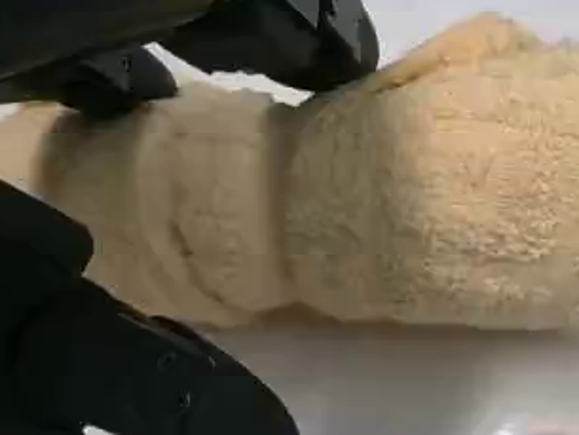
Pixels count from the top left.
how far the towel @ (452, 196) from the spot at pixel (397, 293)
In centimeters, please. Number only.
2.3
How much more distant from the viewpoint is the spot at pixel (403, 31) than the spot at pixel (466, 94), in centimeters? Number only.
11.5
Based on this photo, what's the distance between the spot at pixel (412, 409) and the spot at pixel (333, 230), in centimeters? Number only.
5.3
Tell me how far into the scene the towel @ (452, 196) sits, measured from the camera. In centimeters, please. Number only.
14.3
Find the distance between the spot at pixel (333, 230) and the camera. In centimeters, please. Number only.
15.2
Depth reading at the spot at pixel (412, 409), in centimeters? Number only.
17.7
